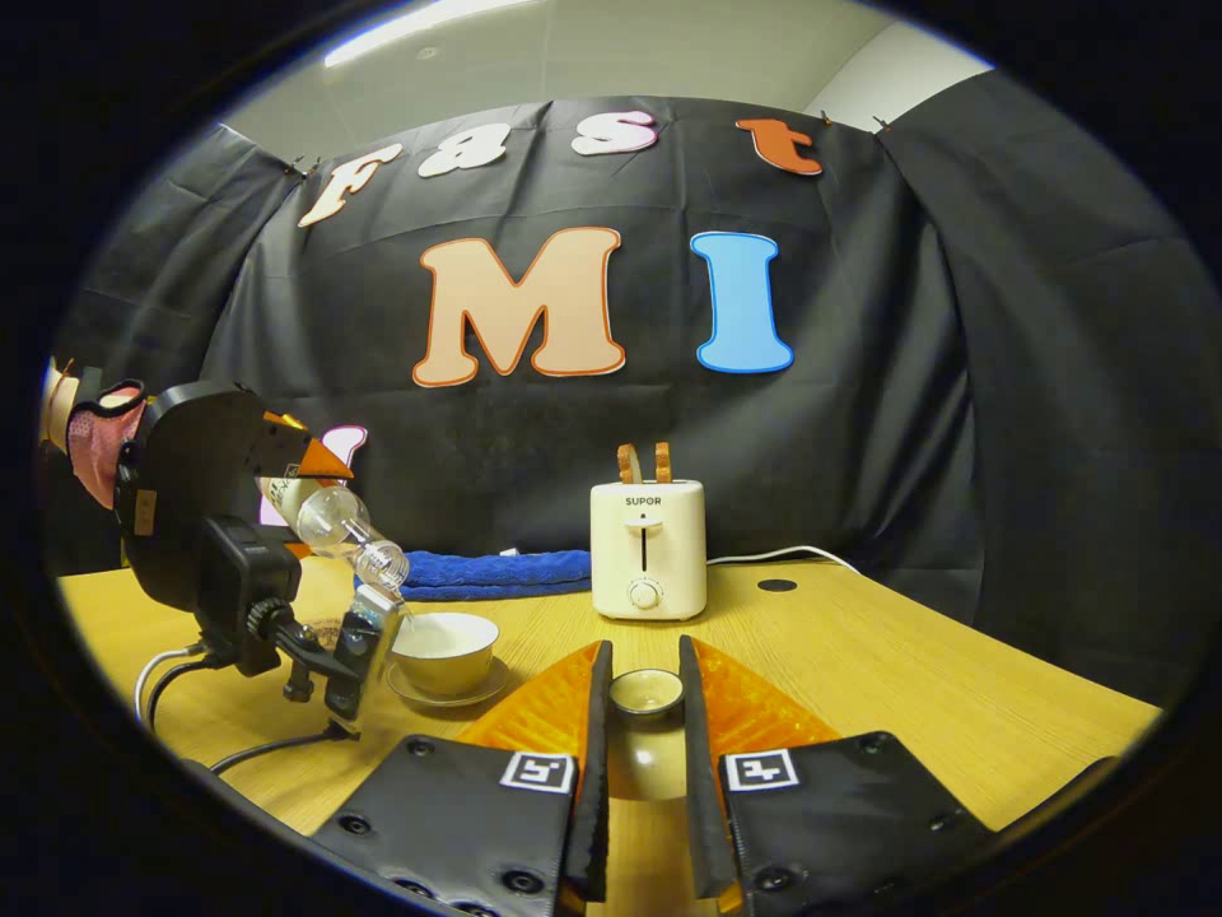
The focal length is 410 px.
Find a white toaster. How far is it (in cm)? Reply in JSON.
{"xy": [646, 513], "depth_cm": 42.0}
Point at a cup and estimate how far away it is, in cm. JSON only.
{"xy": [448, 638], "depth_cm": 24.7}
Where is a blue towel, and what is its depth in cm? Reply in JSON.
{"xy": [448, 577], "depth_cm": 49.1}
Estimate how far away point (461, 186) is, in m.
0.664
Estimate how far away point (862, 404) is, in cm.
61.6
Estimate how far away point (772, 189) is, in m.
0.677
